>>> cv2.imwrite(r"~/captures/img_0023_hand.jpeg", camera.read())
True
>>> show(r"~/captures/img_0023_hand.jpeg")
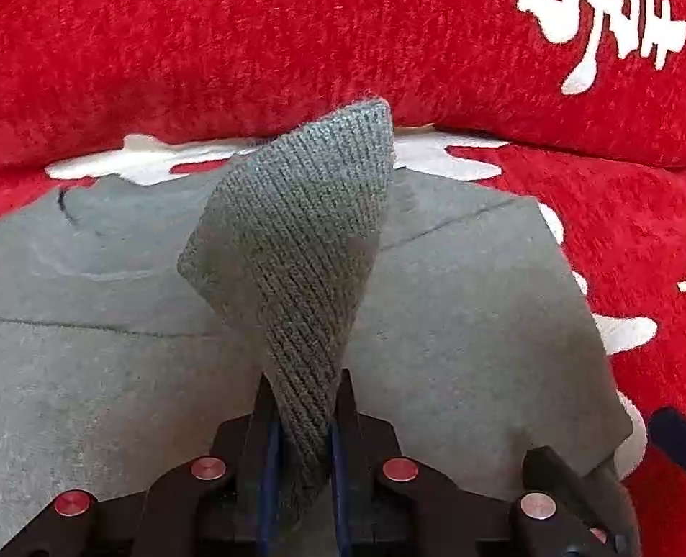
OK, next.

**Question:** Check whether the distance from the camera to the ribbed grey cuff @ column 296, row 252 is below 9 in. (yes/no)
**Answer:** yes

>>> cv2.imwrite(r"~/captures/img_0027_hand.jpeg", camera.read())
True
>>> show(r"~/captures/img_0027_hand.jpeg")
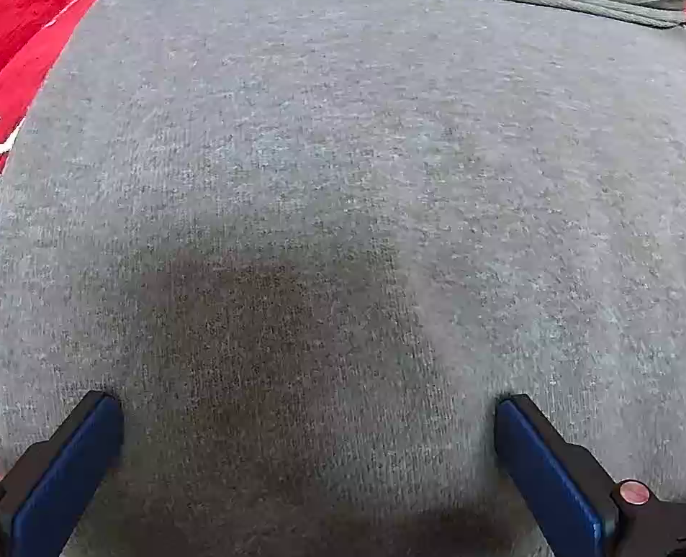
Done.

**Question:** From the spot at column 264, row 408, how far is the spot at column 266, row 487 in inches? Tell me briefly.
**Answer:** 0.8 in

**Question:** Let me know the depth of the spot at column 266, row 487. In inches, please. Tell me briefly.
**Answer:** 3.8 in from the camera.

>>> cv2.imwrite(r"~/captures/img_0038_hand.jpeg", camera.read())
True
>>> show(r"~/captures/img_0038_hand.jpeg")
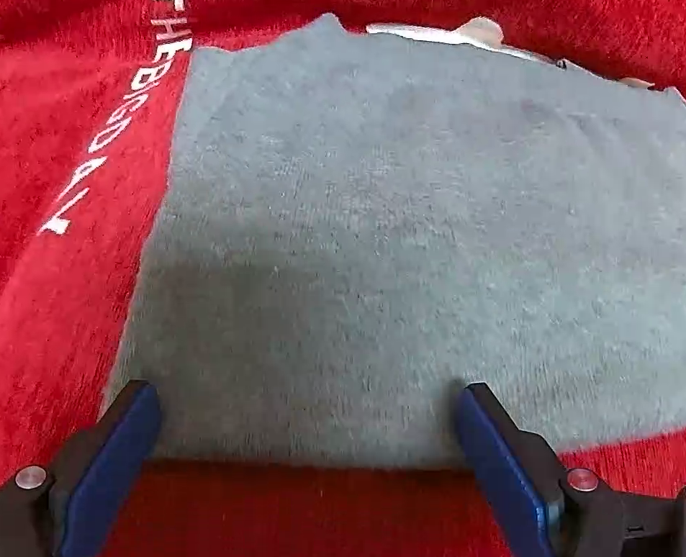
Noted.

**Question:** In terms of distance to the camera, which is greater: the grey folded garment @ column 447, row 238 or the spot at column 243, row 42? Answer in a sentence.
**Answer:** That would be the spot at column 243, row 42.

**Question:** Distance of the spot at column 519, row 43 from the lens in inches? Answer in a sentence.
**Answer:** The camera is 12.5 in from the spot at column 519, row 43.

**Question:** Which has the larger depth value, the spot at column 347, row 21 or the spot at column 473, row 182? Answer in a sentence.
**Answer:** The spot at column 347, row 21 is the farther one.

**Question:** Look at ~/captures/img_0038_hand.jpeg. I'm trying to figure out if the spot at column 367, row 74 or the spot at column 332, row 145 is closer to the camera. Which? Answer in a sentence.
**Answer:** The spot at column 332, row 145 is nearer.

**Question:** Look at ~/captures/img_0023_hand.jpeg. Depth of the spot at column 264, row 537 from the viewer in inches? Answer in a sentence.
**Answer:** That's 2.6 in.

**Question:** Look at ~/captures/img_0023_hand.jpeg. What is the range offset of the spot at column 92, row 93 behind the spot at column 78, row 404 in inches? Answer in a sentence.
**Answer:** The spot at column 92, row 93 sits 1.9 in further back.

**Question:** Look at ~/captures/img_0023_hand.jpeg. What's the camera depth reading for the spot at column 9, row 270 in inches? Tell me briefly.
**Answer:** About 8.3 in from the camera.

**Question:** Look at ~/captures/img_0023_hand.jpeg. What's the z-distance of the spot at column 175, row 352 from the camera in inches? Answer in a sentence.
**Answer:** It's 7.4 in away.

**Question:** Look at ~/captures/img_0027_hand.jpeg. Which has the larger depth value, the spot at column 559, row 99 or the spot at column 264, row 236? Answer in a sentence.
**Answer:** The spot at column 559, row 99 is deeper.

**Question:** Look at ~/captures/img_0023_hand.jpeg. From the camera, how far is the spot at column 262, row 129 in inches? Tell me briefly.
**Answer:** Estimated at 10.5 in.

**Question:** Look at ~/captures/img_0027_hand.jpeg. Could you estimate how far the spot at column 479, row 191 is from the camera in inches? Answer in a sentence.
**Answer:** I'd say 5.1 in.

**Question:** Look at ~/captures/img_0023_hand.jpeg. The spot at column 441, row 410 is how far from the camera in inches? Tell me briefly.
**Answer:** Maybe 6.9 in.

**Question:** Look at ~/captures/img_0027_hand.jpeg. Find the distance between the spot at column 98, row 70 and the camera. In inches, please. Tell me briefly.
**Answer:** 5.7 in, roughly.

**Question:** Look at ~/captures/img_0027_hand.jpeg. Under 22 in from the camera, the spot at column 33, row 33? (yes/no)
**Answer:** yes

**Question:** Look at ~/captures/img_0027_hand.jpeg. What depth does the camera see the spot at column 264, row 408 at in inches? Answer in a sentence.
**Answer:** I'd estimate 4.0 in.

